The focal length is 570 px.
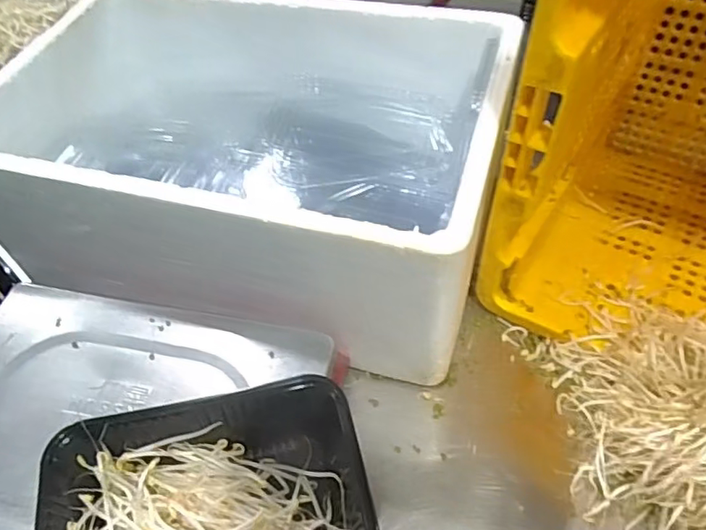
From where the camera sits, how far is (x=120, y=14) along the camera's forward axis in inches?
24.58

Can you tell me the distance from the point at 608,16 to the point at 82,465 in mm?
463

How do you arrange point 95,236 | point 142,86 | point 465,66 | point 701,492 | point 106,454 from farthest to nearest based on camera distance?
point 142,86 > point 465,66 > point 95,236 > point 701,492 > point 106,454

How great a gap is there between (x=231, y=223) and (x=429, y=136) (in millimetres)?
261

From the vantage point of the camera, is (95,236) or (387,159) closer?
(95,236)

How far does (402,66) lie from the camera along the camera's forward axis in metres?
0.598

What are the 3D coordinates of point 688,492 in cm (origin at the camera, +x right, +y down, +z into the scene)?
(24.6, 16.7, 41.5)

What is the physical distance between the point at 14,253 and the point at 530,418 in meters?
0.532

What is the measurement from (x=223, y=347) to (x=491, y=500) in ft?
0.829

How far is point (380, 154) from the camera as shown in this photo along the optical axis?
0.596 metres

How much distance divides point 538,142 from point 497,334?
205 mm

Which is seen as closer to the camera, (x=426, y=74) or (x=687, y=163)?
(x=426, y=74)

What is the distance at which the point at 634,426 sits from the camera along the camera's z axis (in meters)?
0.459

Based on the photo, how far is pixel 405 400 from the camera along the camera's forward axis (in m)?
0.523

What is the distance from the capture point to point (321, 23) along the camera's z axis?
0.598 meters

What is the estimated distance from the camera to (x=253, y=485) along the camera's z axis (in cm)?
35.7

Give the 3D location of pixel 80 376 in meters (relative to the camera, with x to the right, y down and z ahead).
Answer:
(-0.213, 0.087, 0.434)

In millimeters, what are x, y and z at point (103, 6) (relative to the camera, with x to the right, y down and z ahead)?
(-267, -276, 616)

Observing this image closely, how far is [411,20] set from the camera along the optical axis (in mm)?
581

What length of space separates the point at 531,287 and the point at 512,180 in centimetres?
15.0

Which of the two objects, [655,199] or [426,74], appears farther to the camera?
[655,199]

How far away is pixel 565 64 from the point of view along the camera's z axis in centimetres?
37.8

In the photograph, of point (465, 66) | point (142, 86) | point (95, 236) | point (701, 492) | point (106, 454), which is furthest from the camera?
point (142, 86)
